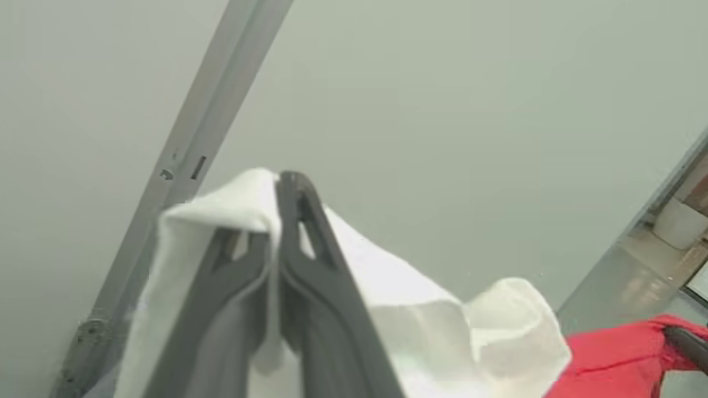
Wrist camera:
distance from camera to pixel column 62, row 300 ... 58 cm.
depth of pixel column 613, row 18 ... 78 cm.
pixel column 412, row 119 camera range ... 70 cm.
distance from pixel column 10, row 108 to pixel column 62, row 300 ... 24 cm.
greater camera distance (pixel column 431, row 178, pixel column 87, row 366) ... Pixel column 431, row 178.
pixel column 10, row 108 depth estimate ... 44 cm.
